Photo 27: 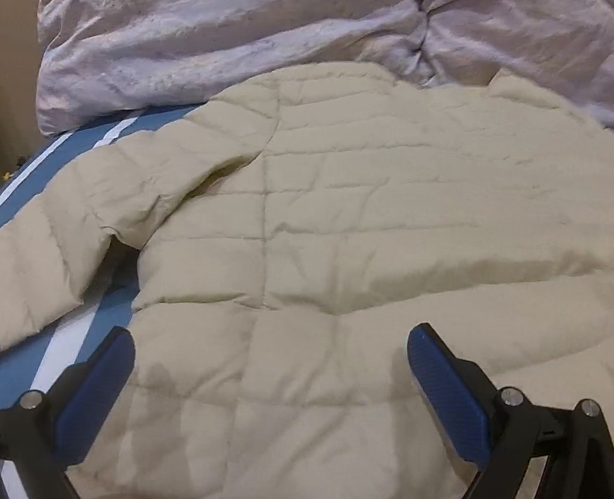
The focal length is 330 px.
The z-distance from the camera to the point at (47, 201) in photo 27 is 22.1cm.
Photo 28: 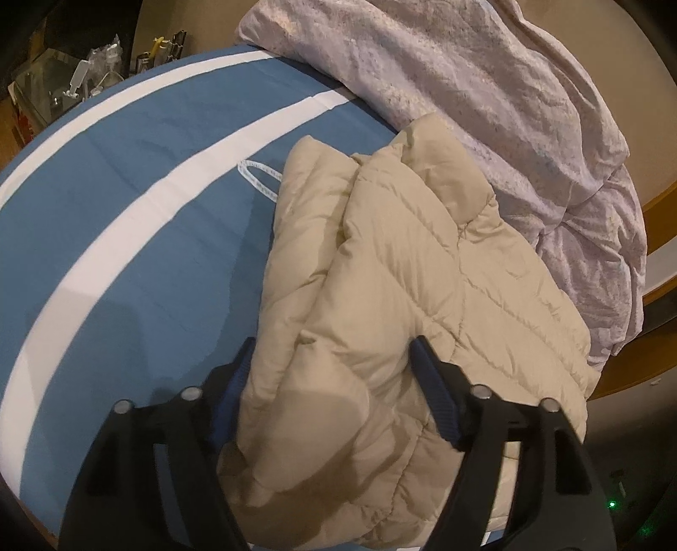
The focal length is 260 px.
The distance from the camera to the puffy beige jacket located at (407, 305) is 11.4cm.
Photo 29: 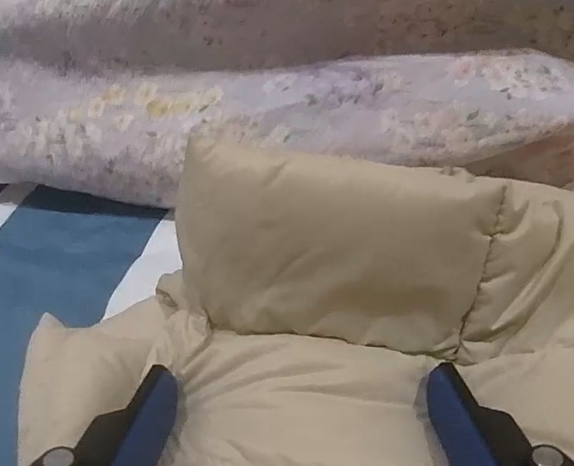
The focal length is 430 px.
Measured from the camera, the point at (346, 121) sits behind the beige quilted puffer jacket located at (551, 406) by 7.8cm.
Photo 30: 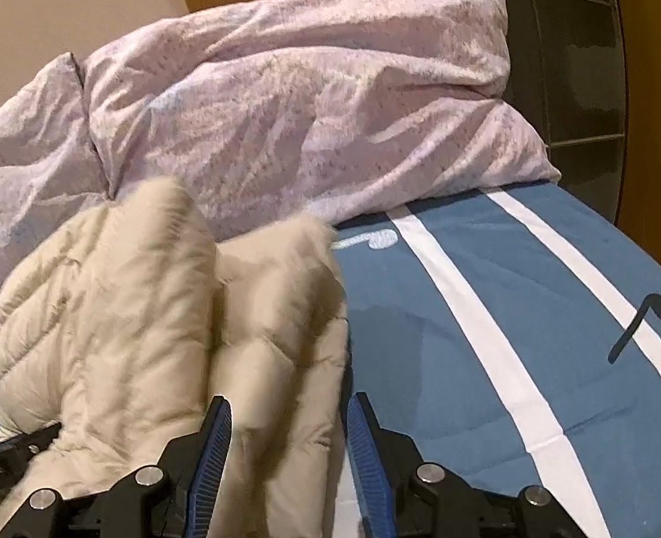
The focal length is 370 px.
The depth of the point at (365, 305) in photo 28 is 9.6cm.
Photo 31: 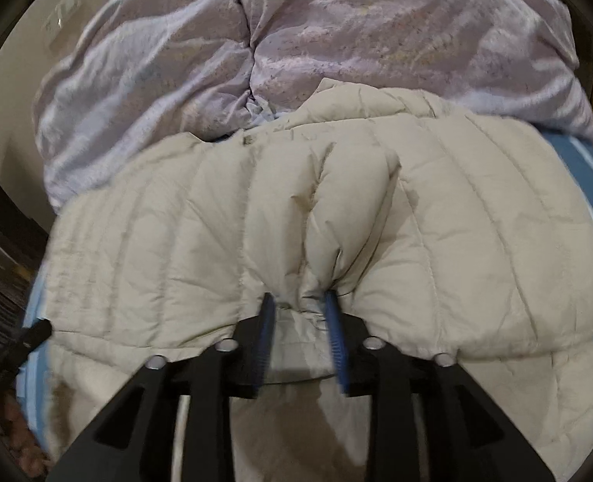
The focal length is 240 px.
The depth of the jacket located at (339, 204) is 10.2cm.
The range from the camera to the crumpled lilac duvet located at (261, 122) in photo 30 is 36.6cm.
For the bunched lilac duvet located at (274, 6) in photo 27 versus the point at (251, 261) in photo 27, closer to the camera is the point at (251, 261) in photo 27.
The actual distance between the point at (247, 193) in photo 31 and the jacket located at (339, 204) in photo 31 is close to 5.3cm.
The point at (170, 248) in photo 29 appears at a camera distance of 19.7cm.
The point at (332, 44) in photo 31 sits 19.0cm from the camera.
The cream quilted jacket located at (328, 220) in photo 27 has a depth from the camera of 17.9cm.
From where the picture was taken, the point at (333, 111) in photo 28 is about 25.1cm away.
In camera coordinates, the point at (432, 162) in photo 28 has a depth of 14.4cm.
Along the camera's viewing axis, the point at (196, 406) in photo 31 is 4.8cm out.
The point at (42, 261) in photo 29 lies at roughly 19.1cm from the camera.
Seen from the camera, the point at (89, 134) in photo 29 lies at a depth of 19.5cm.
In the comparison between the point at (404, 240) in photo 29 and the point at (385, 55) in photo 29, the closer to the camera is the point at (404, 240) in photo 29.
